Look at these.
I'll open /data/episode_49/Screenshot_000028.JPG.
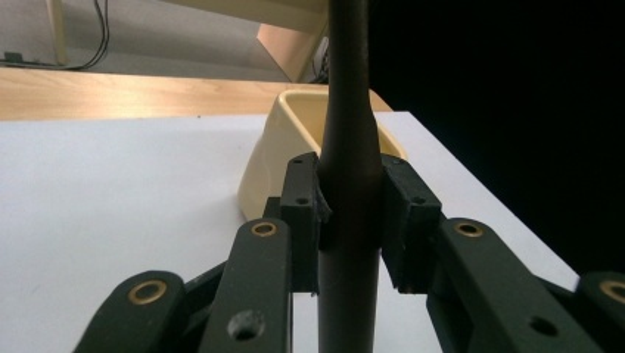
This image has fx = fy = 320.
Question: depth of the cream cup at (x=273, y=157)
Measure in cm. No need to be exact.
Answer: 22 cm

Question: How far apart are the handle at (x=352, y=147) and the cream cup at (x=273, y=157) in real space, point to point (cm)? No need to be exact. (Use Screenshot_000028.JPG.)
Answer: 14 cm

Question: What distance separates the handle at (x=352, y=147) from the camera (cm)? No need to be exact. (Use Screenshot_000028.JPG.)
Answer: 9 cm

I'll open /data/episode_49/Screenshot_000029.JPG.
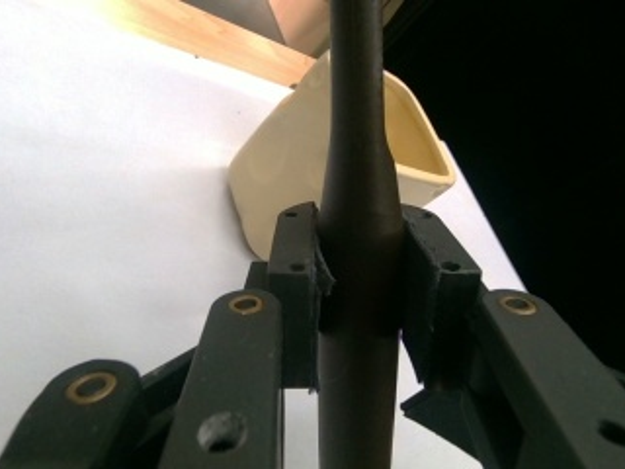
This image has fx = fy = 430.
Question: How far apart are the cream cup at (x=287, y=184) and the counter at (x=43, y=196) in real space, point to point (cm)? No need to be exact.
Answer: 12 cm

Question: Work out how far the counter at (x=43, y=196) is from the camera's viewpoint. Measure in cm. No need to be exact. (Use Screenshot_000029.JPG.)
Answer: 20 cm

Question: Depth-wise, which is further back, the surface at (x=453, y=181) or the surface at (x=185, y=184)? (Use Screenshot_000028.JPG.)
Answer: the surface at (x=453, y=181)

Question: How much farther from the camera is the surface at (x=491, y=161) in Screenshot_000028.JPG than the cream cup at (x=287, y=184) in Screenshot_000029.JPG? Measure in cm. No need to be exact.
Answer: 88 cm

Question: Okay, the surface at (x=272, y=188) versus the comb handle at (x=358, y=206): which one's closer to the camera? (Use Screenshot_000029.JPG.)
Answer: the comb handle at (x=358, y=206)

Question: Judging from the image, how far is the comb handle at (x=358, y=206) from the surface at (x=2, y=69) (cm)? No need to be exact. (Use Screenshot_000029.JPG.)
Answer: 23 cm

